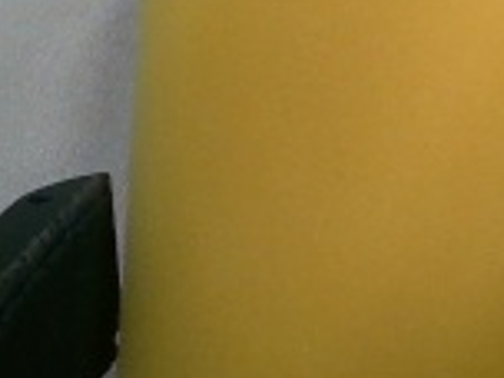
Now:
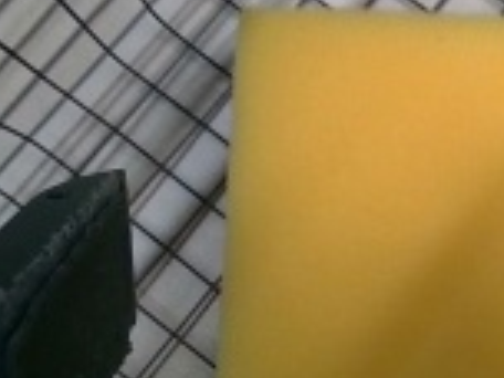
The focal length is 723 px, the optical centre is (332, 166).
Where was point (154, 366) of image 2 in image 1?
out of view
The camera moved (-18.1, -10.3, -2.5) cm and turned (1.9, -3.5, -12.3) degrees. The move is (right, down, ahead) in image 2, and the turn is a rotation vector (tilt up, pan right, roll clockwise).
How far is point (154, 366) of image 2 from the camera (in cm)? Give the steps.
Same point in image 1: out of view, so can't triangulate
Depth by eye: about 15.1 cm
